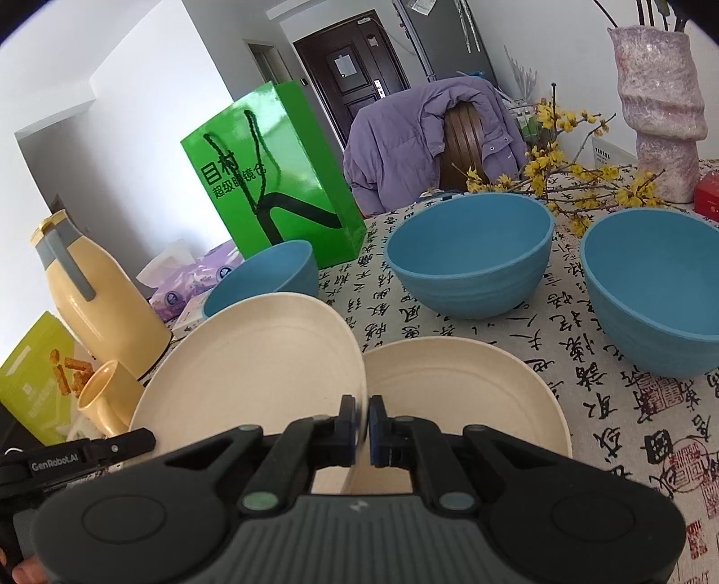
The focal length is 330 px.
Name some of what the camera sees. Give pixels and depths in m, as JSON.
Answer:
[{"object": "tilted plate", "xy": [252, 364], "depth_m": 0.206}]

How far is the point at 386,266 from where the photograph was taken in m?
0.40

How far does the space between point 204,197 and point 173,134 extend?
26.32 inches

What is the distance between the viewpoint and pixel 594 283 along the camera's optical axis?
0.16 m

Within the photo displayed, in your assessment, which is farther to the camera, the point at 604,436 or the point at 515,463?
the point at 604,436

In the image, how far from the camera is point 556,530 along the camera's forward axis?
0.136ft

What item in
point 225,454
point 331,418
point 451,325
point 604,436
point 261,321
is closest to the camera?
point 225,454

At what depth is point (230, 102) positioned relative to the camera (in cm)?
201.0

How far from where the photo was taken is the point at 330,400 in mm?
169

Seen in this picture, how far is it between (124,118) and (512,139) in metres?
3.19

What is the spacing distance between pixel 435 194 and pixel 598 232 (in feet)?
2.23

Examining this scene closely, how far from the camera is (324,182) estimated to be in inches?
15.72

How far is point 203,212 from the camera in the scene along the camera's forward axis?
2682 mm

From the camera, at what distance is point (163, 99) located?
1.95 m

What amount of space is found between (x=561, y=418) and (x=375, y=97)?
15.240ft

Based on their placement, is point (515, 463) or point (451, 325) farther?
point (451, 325)

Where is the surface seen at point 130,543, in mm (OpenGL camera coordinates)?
(-37, -35, -36)

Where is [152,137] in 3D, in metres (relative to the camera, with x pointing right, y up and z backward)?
(-1.844, 1.657, -2.190)
